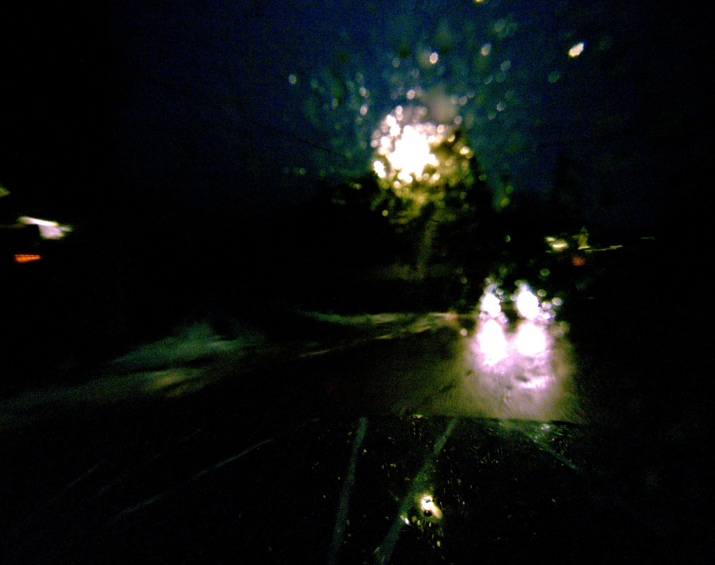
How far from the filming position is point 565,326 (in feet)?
28.6

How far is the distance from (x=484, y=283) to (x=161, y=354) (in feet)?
51.7

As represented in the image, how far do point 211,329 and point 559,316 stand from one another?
13.6m

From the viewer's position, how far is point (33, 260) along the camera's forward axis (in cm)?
503

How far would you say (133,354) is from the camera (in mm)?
5719

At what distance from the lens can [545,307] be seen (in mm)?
10256

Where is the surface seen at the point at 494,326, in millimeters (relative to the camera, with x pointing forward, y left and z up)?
(8877, -4551, -1457)

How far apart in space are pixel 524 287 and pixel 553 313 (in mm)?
2341

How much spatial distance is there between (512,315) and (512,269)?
1277 inches

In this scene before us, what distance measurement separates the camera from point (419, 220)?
36.2 ft

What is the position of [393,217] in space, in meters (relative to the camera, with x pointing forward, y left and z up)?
(15.04, -2.07, 3.64)

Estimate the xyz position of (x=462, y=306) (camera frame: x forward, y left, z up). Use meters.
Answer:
(14.50, -5.72, -1.25)

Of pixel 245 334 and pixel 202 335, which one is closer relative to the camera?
pixel 202 335

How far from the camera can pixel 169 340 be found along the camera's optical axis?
25.7 feet

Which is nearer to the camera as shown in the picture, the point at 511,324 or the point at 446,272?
the point at 511,324

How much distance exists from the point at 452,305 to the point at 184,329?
11928mm

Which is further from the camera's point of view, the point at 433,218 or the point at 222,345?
the point at 433,218

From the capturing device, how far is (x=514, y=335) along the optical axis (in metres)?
10.5

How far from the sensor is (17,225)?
7.55m

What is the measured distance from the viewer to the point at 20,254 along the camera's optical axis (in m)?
4.94

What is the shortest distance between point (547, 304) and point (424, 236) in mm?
5624

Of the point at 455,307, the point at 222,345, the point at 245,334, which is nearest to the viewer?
the point at 222,345

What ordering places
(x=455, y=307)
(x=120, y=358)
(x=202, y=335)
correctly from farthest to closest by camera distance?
(x=455, y=307)
(x=202, y=335)
(x=120, y=358)
